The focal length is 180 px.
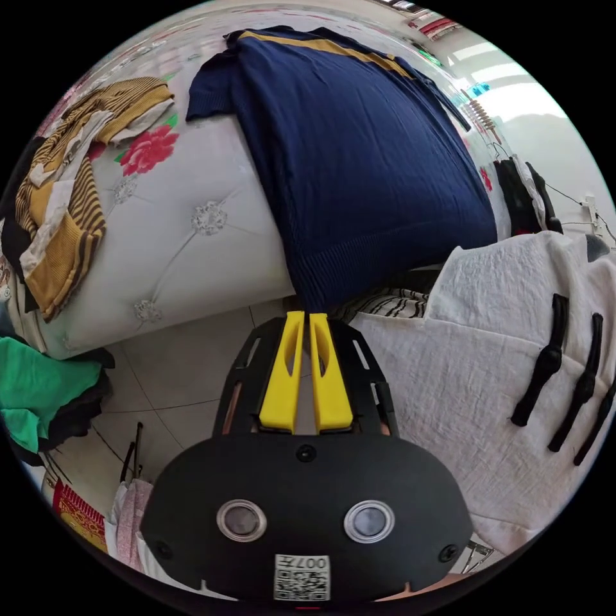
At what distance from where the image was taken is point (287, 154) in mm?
126

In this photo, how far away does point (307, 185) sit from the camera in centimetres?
14.0

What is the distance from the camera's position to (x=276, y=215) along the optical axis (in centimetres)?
14.3
